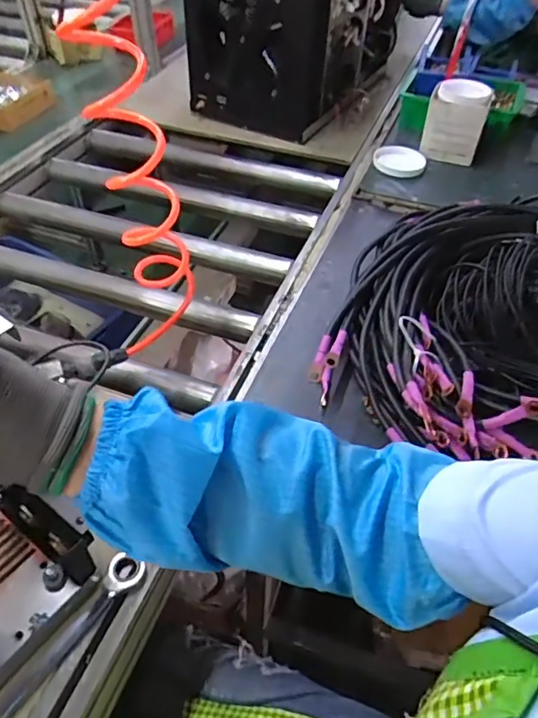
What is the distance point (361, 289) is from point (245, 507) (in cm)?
43.3

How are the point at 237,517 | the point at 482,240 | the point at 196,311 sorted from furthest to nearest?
the point at 196,311, the point at 482,240, the point at 237,517

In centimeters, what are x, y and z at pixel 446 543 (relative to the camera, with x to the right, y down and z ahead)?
(10.2, 10.6, 30.8)

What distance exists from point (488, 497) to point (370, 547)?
77 millimetres

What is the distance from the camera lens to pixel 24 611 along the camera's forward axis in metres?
0.489

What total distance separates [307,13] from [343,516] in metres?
1.060

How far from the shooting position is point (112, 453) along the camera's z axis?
1.045 feet

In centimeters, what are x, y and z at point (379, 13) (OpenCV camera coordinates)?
(24.8, -77.8, 120.2)

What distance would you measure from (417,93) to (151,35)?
0.738 metres

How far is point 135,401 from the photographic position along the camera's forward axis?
34.4 cm

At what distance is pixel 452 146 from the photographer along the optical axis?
1.018 m

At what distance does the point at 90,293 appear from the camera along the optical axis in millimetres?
854

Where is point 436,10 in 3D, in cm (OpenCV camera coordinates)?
(49.3, -102.8, 157.7)

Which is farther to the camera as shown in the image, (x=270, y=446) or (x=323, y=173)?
(x=323, y=173)

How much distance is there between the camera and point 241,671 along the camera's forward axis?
633 mm

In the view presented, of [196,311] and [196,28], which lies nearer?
[196,311]

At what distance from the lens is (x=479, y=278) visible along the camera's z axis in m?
0.682

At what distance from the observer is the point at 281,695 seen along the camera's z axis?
1.928 feet

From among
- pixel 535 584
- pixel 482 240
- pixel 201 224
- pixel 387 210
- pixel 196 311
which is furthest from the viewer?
pixel 201 224

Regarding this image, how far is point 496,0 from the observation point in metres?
1.307

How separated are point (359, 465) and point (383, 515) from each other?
38 millimetres

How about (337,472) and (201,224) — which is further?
(201,224)

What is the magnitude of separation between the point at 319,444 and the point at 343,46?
113.8 centimetres
